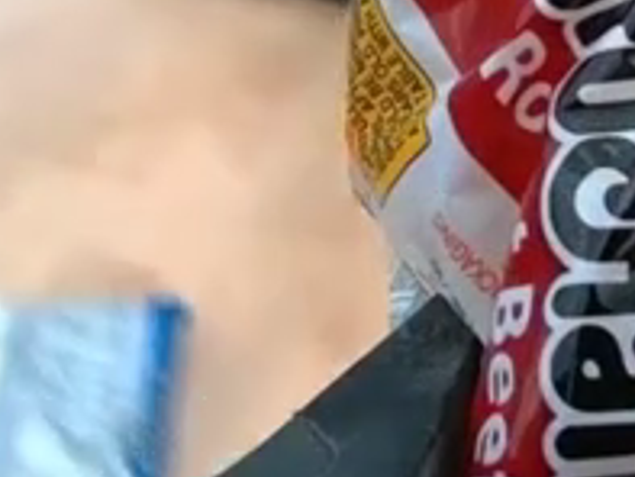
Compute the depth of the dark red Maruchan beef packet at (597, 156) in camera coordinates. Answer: About 8 centimeters
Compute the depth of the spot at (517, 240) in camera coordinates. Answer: About 8 centimeters
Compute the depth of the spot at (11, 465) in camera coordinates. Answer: About 37 centimeters
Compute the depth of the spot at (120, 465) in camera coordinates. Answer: About 39 centimeters
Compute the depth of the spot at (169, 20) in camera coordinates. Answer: About 68 centimeters
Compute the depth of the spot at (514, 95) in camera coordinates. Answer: About 9 centimeters
